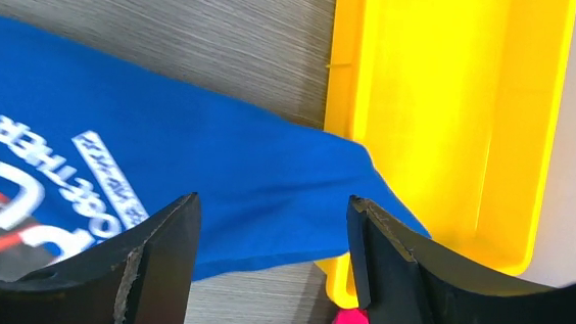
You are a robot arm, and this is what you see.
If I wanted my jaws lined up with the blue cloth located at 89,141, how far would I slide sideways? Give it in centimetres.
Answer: Left 11.3 cm
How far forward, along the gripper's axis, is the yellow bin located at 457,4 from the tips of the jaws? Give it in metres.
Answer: ~0.283 m
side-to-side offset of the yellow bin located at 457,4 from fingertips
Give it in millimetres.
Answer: Right 173 mm
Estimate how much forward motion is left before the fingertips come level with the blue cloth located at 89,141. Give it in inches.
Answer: ~3.0 in
